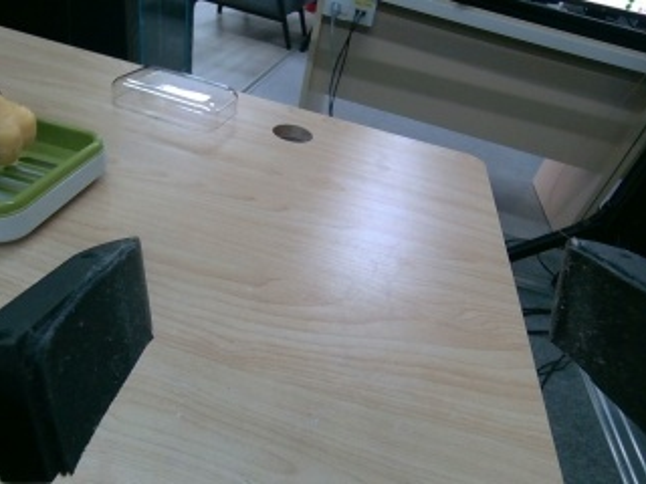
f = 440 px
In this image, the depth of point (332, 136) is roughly 0.55 m.
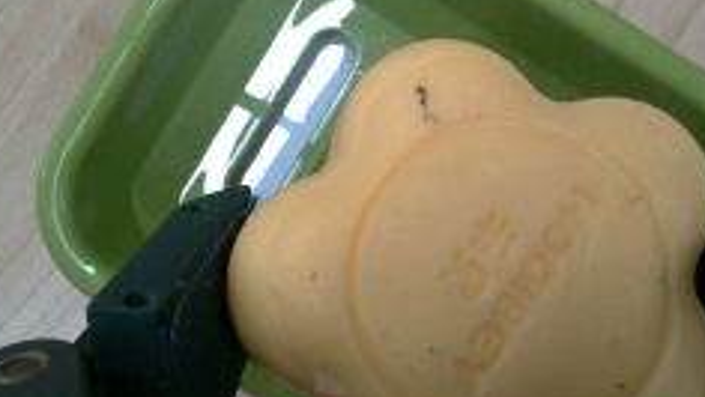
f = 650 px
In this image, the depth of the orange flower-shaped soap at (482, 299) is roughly 0.07 m.
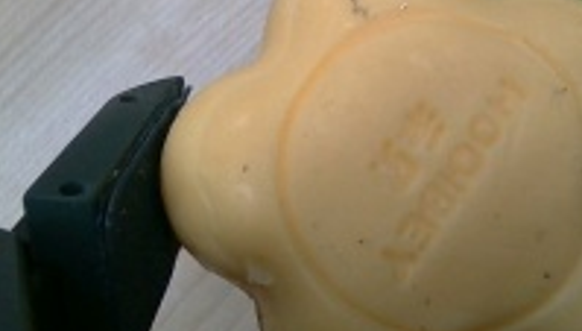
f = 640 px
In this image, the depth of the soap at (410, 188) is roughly 0.07 m.
